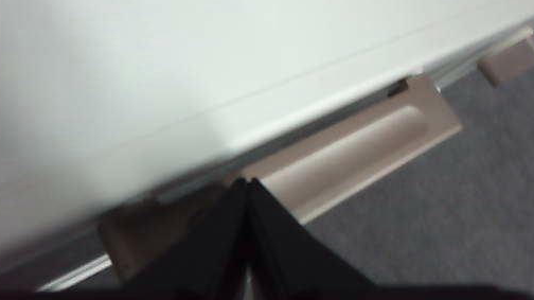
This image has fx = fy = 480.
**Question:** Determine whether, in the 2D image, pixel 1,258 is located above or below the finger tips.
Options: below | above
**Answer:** below

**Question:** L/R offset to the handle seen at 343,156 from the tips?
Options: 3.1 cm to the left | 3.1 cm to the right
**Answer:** 3.1 cm to the right

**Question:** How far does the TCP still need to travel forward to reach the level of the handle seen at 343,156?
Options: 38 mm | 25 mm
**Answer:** 38 mm

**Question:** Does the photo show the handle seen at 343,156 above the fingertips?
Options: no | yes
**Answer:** yes

